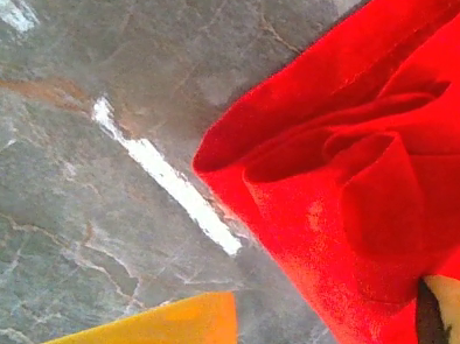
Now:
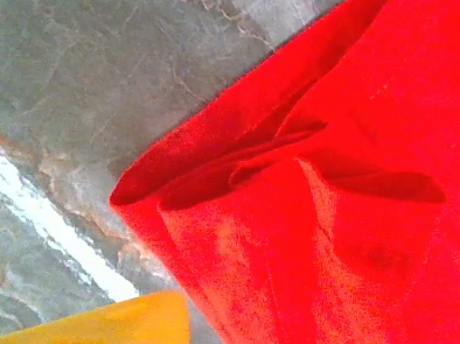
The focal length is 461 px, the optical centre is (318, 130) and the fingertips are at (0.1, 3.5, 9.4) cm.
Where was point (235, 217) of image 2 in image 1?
[326, 193]
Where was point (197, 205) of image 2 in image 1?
[286, 179]
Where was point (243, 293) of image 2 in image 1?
[331, 271]
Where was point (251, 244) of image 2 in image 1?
[342, 224]
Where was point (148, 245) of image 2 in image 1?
[234, 208]
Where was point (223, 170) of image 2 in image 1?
[316, 136]
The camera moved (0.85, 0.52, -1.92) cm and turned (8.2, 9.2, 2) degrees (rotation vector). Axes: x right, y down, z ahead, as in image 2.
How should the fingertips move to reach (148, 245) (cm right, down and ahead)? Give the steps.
In image 1: (234, 208)
Lens distortion: small
With the camera's turn undone = (234, 208) rotated by (-8.2, -9.2, -2) degrees = (154, 288)
Disparity in y = 288 − 245 = 43 px
Pixels from centre = 288 − 130 = 158 px
Depth = (focal length × move down − pixels from centre × move ahead) ÷ disparity = (461 × 0.52 − 158 × (-1.92)) ÷ 43 = (239.72 − (-303.36)) ÷ 43 = 543.08 ÷ 43 = 12.6 cm
Right of the camera = (x − centre x) × depth ÷ focal length = (148 − 318) × 12.6 ÷ 461 = -4.6 cm
Down from the camera = (y − centre y) × depth ÷ focal length = (245 − 130) × 12.6 ÷ 461 = 3.1 cm
From the fingertips = (right, down, depth) − fingertips = (-4.6, 3.1, 12.6) − (0.1, 3.5, 9.4) = (-4.7, -0.4, 3.2) cm
Between the fingers? no
